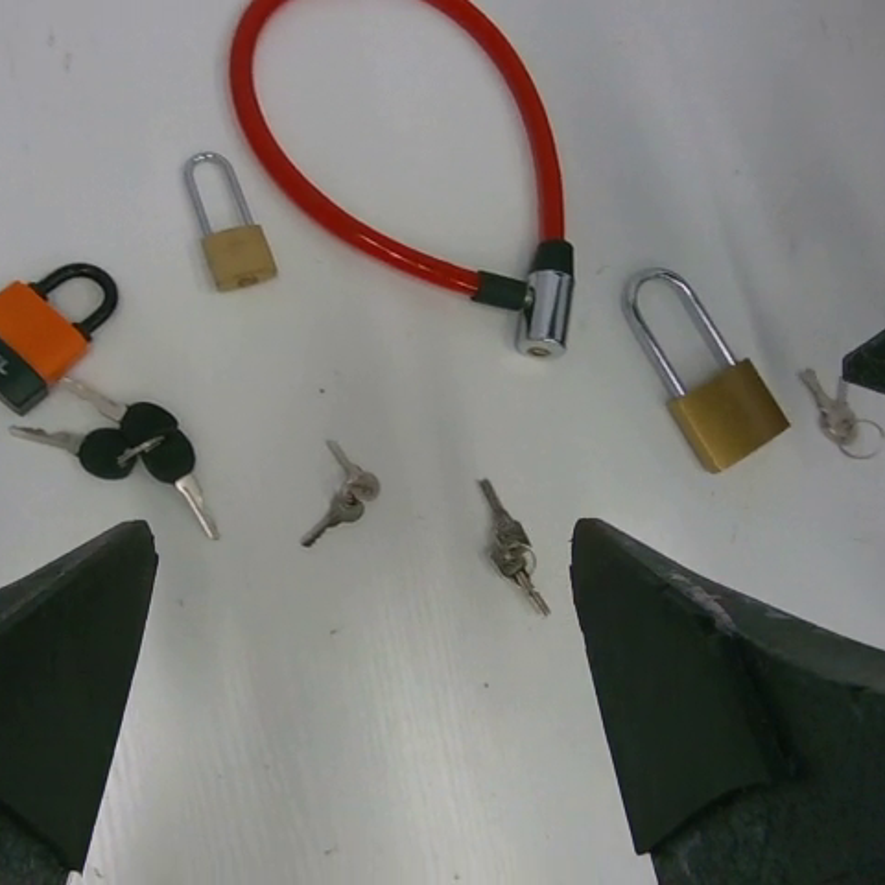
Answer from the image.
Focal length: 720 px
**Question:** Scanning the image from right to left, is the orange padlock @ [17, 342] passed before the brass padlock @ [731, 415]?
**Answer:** no

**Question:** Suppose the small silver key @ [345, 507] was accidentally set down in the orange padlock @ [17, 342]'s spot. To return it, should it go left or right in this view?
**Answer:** right

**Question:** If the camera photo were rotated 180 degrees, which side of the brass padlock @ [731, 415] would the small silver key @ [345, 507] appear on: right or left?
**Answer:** right

